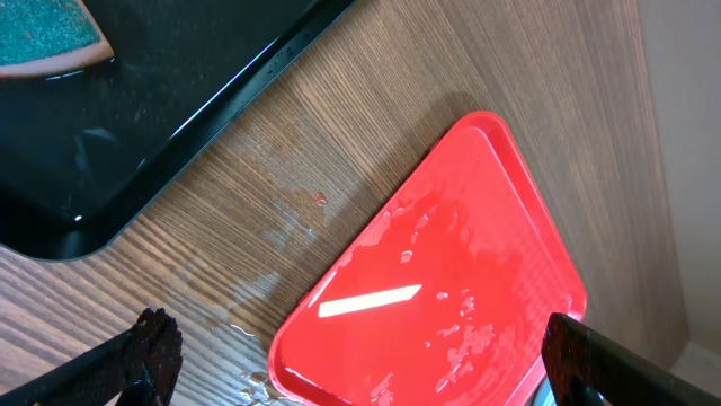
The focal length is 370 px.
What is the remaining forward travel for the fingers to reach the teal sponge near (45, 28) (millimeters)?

96 mm

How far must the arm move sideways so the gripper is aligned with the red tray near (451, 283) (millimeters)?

right by 93 mm

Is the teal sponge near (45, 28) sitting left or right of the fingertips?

left

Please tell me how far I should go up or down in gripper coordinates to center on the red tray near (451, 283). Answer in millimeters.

down by 167 mm

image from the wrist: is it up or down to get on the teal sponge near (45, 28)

up

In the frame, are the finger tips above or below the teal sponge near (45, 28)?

below

